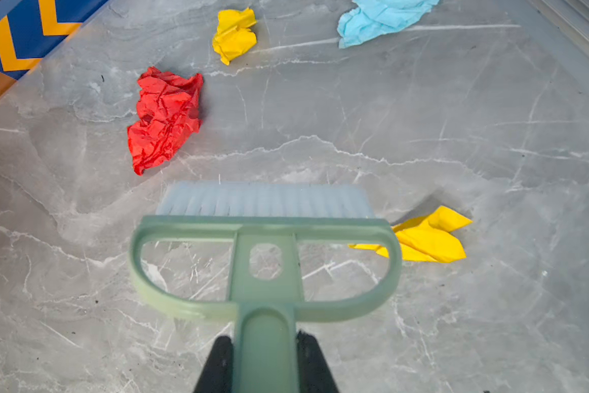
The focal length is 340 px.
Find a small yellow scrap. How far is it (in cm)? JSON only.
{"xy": [234, 32], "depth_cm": 34.5}
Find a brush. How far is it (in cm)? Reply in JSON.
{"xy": [264, 232], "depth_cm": 11.6}
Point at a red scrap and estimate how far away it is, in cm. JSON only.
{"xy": [164, 119], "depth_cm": 33.9}
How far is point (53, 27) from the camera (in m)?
0.487
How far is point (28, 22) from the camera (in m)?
0.468
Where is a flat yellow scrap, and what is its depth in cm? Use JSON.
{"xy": [429, 238], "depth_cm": 24.3}
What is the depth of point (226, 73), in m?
0.360
